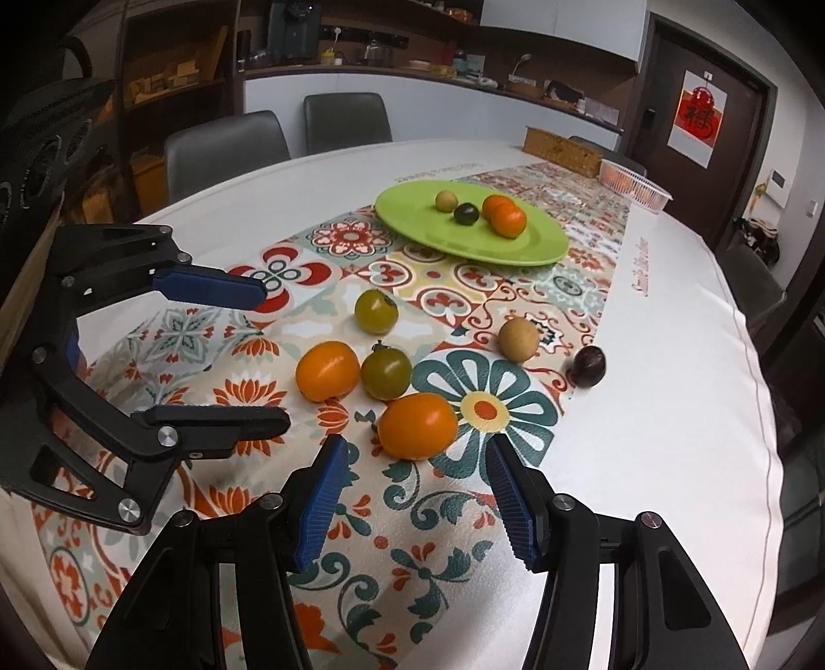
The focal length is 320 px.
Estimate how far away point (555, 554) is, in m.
0.063
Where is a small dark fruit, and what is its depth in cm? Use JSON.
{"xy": [588, 368], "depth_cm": 18.9}
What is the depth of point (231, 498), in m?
0.126
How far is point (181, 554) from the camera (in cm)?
4.8
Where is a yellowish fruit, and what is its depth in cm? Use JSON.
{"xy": [520, 338], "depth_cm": 19.4}
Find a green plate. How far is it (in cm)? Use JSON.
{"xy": [405, 207], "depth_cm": 33.7}
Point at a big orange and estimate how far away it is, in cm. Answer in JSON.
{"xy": [328, 370], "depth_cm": 15.7}
